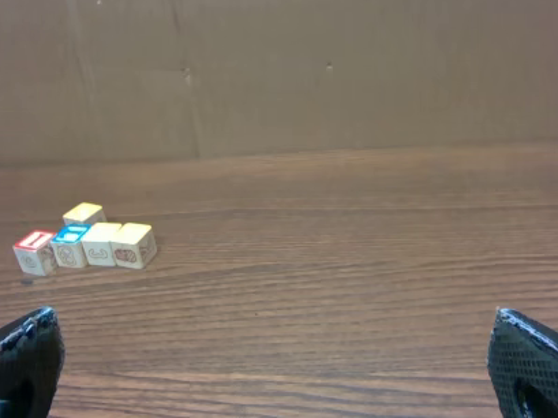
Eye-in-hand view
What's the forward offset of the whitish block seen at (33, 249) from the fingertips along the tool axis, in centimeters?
Approx. 27.2 centimeters.
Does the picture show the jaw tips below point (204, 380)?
No.
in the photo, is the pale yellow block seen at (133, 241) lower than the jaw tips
No.
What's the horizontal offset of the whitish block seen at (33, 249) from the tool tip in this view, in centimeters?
Left by 22.7 centimeters.
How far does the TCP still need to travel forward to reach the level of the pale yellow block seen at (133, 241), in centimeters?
Approx. 27.5 centimeters.
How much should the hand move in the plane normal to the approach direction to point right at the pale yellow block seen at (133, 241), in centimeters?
Left by 13.3 centimeters / down by 16.0 centimeters.
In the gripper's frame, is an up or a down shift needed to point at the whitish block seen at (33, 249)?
Down.
